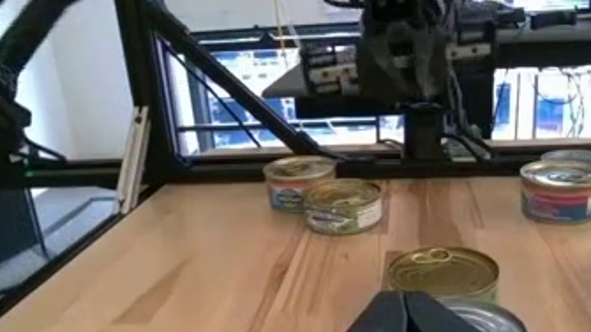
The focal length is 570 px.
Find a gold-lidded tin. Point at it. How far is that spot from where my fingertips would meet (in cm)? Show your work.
Where the fingertips would meet: pixel (411, 314), depth: about 10.9 cm
Gold-lidded tin: pixel (341, 200), depth: about 60.4 cm
Forward = object depth - fingertip depth = 60.4 - 10.9 = 49.5 cm
Right of the fingertips: about -2.6 cm
Down from the fingertips: about -3.6 cm
Straight-line distance = sqrt(forward^2 + right^2 + down^2) = sqrt(49.5^2 + (-2.6)^2 + (-3.6)^2) = 49.7 cm
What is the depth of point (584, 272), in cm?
49.1
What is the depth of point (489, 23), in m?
0.534
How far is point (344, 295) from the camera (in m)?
0.479
